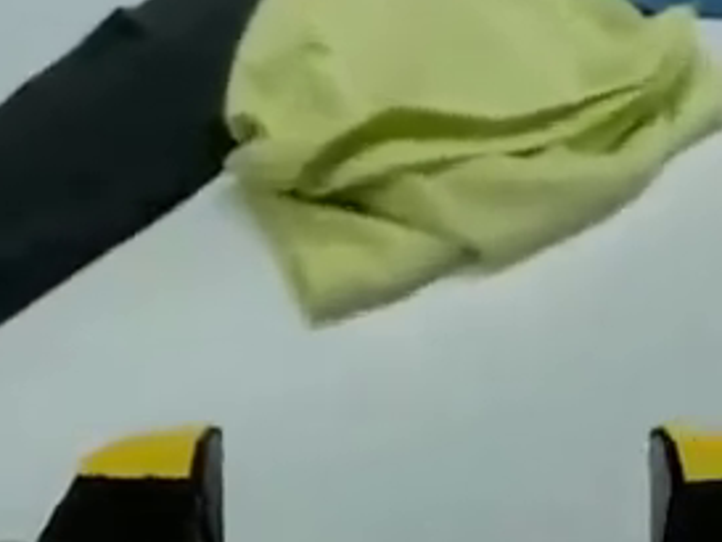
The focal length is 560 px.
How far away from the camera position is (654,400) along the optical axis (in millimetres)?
232

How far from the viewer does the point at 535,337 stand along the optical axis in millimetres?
242

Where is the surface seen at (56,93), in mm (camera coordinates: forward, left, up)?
(273, 176, 92)

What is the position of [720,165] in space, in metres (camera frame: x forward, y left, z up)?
(0.309, -0.235, 0.064)

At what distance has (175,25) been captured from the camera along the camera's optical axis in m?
0.304

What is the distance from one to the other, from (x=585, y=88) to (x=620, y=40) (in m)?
0.076

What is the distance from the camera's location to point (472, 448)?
0.218 metres

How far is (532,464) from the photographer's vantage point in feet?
0.709

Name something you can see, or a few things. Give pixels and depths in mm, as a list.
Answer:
- yellow shirt (450, 117): 243 mm
- white table (437, 395): 227 mm

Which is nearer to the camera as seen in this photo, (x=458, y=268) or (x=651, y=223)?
(x=458, y=268)

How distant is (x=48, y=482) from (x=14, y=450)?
0.021m

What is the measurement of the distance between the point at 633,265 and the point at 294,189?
6.85 inches

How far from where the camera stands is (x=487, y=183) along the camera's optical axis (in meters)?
0.247

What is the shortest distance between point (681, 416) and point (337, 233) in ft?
0.598

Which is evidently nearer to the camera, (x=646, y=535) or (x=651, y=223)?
(x=646, y=535)

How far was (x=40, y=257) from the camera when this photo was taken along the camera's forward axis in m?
0.229

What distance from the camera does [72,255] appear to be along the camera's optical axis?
233mm

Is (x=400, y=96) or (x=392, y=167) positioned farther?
(x=400, y=96)
